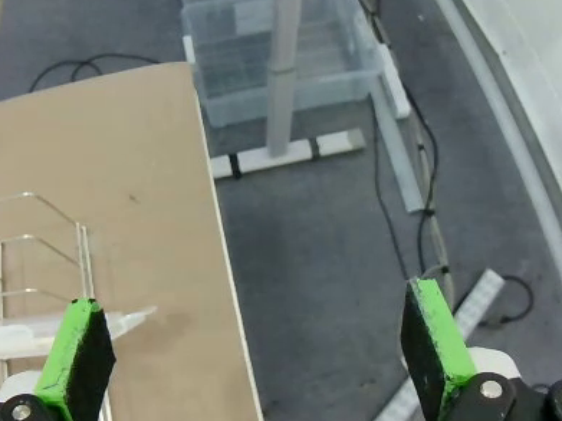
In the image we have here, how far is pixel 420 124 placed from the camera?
5.011 feet

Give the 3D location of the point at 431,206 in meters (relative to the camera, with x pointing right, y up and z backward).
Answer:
(0.422, 0.010, -1.431)

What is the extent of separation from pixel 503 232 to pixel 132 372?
4.139 feet

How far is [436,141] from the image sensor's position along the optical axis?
59.39 inches

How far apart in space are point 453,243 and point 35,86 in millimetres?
1349

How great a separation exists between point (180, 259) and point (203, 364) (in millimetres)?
92

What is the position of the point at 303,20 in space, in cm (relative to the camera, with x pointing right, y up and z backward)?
(7.6, 60.5, -160.6)

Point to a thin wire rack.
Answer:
(28, 234)

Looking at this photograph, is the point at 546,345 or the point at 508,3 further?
the point at 508,3

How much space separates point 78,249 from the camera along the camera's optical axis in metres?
0.443

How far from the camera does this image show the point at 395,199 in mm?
1438

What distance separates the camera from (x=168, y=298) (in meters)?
0.432

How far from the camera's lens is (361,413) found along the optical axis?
123.1 cm

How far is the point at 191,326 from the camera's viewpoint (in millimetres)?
424

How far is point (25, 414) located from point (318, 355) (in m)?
1.247

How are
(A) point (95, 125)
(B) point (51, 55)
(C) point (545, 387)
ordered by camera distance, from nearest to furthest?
(A) point (95, 125)
(C) point (545, 387)
(B) point (51, 55)

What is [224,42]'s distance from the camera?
5.030 ft

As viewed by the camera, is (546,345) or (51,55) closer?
(546,345)
